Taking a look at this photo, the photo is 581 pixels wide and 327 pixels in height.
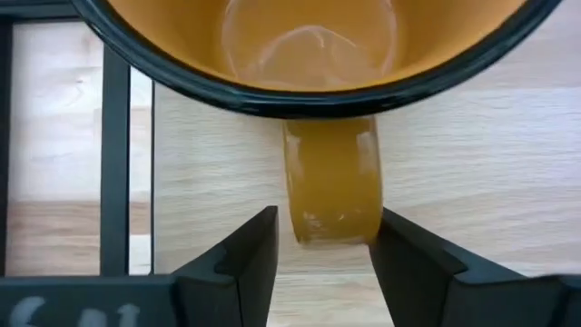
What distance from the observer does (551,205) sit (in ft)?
0.92

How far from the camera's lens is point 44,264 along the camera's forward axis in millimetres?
295

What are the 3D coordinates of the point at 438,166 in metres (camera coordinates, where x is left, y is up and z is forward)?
(-0.142, 0.000, 0.287)

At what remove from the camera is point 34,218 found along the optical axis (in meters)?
0.30

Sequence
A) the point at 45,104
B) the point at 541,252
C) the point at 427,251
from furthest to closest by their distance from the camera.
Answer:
the point at 45,104 → the point at 541,252 → the point at 427,251

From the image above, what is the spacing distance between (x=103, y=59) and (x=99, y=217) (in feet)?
0.54

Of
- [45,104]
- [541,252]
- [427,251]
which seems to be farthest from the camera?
[45,104]

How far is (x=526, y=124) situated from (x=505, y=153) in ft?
0.12

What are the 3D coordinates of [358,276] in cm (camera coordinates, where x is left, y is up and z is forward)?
(-6.2, -10.6, 28.3)

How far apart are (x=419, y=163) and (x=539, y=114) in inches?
5.04

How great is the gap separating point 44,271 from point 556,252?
504 millimetres

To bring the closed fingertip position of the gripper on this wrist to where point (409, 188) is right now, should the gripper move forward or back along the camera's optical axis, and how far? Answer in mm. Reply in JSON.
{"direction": "forward", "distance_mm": 177}

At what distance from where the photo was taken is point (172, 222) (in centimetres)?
29.4

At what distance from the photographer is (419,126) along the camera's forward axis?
0.953ft

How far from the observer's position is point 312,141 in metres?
0.09

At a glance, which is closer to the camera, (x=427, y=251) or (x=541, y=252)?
(x=427, y=251)

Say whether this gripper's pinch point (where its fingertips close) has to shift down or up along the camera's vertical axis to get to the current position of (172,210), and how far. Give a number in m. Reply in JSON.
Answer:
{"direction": "down", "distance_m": 0.025}

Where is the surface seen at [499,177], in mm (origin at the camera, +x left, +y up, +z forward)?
(-201, -11, 284)

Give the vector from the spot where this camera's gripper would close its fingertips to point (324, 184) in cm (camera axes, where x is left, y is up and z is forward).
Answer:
(0.1, 1.4, -2.4)

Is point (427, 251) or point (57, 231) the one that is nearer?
point (427, 251)

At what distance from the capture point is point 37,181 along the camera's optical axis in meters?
0.30

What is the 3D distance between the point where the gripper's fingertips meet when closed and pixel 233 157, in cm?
20.1

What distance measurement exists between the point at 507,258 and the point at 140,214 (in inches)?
14.28

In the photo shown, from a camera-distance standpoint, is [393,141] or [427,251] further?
[393,141]

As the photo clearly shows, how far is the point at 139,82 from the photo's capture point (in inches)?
12.03

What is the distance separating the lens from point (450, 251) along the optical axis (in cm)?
6.8

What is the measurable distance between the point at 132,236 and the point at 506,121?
1.280 feet
